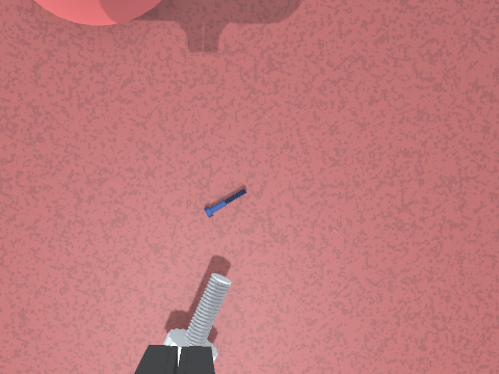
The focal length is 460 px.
| the bolt at (x=222, y=203) distance (gripper tips) (cm) | 27.8 |
| the spot at pixel (x=236, y=128) left or right of hand | right |
| the spot at pixel (x=332, y=271) offset left or right of the fingertips (cm; positive means left) | -11.9 |
